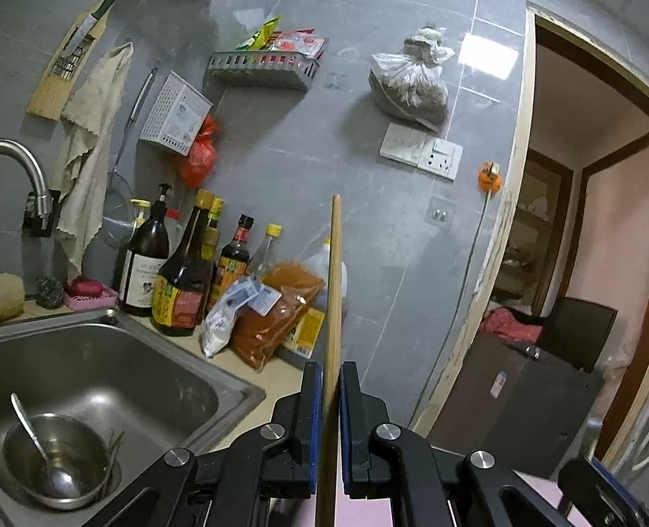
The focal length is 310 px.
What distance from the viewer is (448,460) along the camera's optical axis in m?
0.062

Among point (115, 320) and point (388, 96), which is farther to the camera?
point (388, 96)

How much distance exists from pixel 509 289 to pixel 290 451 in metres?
2.062

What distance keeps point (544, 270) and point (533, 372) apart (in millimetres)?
1065

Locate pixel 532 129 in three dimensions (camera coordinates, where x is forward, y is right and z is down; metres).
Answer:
(1.614, 1.414, -0.964)

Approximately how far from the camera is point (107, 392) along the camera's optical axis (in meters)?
0.417

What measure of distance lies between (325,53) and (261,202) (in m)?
0.436

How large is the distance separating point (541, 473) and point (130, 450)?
145.1 centimetres

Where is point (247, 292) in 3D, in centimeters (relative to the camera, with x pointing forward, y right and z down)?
(53.7, -13.8, 5.0)

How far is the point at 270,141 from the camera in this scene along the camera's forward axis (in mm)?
691

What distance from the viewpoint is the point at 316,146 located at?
2.186ft

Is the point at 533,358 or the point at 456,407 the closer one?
the point at 533,358

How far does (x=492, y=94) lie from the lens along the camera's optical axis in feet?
1.915

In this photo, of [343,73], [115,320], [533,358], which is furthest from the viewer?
[533,358]

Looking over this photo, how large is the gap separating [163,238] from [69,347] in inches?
10.85

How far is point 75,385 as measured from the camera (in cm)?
36.4

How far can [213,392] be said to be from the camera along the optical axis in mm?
391

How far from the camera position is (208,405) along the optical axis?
39.4 centimetres

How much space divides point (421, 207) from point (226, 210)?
0.443 meters

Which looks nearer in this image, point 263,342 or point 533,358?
point 263,342

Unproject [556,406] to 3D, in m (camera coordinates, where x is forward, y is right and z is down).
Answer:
(0.837, 0.899, 0.522)

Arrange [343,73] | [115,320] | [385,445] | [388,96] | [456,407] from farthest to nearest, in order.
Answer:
[456,407]
[343,73]
[388,96]
[115,320]
[385,445]

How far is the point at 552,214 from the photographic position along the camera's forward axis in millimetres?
1631
